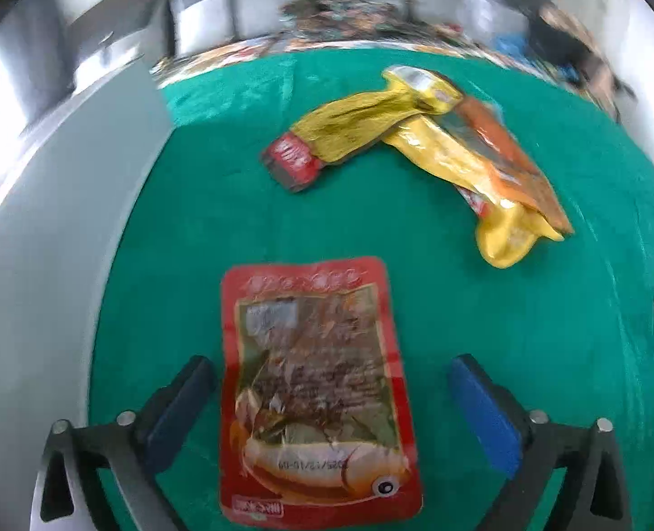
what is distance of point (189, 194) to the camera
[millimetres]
181 millimeters
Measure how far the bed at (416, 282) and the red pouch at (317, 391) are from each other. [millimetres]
73 millimeters
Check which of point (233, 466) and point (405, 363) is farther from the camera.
point (405, 363)
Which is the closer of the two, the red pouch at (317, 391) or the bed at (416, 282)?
the red pouch
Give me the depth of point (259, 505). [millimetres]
66 millimeters
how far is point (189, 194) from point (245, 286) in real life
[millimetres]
106 millimeters
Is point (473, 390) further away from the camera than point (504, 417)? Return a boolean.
true
